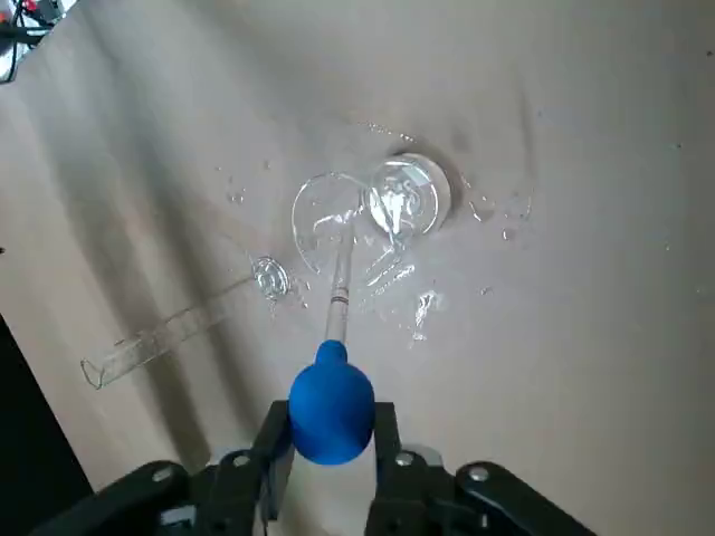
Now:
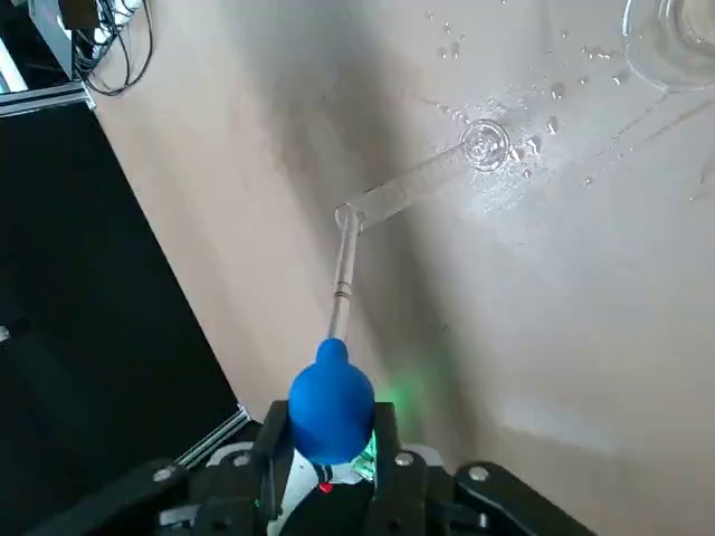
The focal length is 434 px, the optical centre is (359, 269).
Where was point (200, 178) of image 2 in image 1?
[46, 273]
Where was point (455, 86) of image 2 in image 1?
[244, 226]
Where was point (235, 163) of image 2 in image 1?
[76, 264]
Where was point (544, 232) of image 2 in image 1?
hidden
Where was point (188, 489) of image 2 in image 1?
on the gripper
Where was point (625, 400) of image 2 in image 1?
hidden
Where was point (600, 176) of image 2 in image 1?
[355, 314]
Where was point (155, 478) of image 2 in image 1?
on the gripper
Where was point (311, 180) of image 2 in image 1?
[143, 288]
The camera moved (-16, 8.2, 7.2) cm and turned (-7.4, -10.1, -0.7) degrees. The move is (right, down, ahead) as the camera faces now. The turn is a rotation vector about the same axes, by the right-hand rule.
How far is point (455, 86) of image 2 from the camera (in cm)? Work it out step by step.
Match in image 1: (244, 226)
Lens distortion: small
Corrected for the turn = (244, 226) rotated by (7.4, 10.1, 0.7) degrees = (322, 169)
Shift in x = 322 - 455 = -133 px
Pixels from centre = 322 - 359 = -37 px
Depth = (focal length * move right - pixels from centre * move ahead) / shift = (434 * (-16) - (-37) * 7.2) / (-133) = (-6944 - (-266.4)) / (-133) = -6677.6 / (-133) = 50.2 cm
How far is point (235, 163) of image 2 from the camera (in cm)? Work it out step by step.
Match in image 1: (76, 264)
Lens distortion: small
Corrected for the turn = (76, 264) rotated by (7.4, 10.1, 0.7) degrees = (173, 208)
Shift in x = 173 - 235 = -62 px
Pixels from centre = 173 - 359 = -186 px
Depth = (focal length * move right - pixels from centre * move ahead) / shift = (434 * (-16) - (-186) * 7.2) / (-62) = (-6944 - (-1339.2)) / (-62) = -5604.8 / (-62) = 90.4 cm
